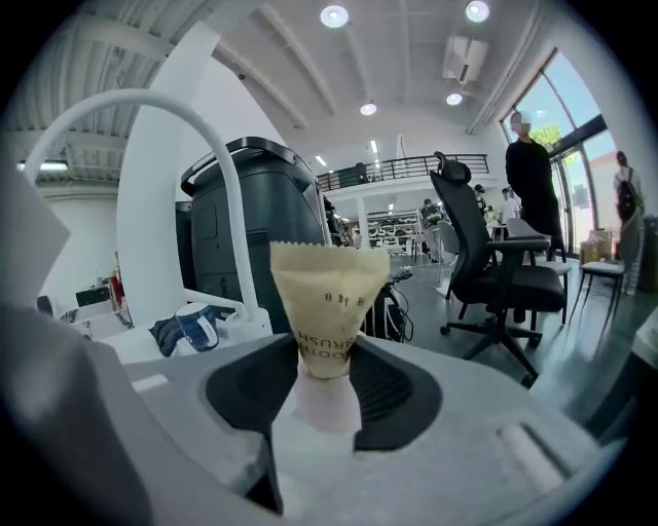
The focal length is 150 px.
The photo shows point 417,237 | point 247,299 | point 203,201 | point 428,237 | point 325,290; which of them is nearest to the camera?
point 325,290

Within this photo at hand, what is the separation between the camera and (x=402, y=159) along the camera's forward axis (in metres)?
4.550

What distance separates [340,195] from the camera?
5374 millimetres

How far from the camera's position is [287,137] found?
16.266ft

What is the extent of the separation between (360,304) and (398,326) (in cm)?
81.8

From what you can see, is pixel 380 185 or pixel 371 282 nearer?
pixel 371 282

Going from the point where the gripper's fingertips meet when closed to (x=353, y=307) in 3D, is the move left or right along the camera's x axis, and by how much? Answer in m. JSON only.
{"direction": "right", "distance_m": 0.020}

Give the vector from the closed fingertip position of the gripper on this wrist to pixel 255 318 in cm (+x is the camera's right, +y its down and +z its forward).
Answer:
(-7.8, 1.6, 6.2)

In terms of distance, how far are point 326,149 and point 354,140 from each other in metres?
1.106

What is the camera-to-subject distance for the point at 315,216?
598 mm

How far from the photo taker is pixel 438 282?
1.965m

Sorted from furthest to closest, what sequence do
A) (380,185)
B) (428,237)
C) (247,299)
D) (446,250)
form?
(380,185), (428,237), (446,250), (247,299)

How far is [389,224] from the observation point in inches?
196.68

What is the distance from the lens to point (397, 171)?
474.8 cm

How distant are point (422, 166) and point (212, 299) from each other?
244.36 inches

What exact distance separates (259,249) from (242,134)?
7.497 ft

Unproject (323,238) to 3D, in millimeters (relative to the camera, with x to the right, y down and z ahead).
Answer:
(-17, -92, 659)

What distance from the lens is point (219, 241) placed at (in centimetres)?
47.1

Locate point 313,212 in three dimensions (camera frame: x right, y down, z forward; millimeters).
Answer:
(-55, -186, 582)

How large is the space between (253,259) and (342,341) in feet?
1.414

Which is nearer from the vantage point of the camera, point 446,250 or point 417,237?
point 446,250

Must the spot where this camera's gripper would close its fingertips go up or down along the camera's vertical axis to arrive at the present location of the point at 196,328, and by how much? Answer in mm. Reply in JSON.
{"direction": "down", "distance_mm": 74}

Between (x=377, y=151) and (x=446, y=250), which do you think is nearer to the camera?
(x=446, y=250)

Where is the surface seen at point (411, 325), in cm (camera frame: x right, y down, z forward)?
(47.4, 36.4, 77.2)

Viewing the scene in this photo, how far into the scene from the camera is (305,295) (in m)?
0.076

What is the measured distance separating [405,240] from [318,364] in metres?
5.191

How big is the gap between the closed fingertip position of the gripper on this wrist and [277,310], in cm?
39.3
